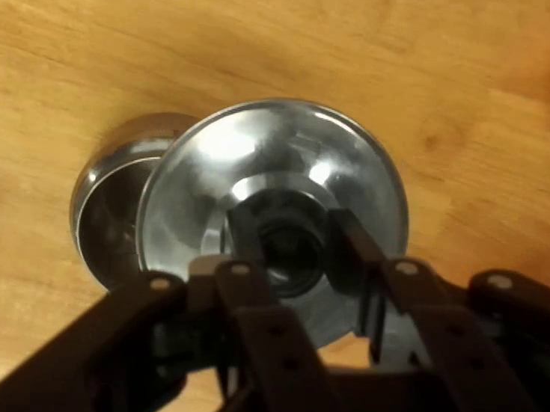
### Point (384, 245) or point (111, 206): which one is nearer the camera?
point (384, 245)

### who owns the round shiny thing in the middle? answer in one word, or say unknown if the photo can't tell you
unknown

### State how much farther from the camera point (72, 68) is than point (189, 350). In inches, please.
8 inches

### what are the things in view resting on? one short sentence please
they're on a wooden surface with a visible grain.

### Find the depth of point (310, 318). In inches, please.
7 inches

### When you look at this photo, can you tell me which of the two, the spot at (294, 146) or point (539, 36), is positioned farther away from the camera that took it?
point (539, 36)

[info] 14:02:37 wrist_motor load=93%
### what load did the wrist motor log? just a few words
it logged 93%

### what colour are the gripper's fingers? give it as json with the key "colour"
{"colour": "black"}

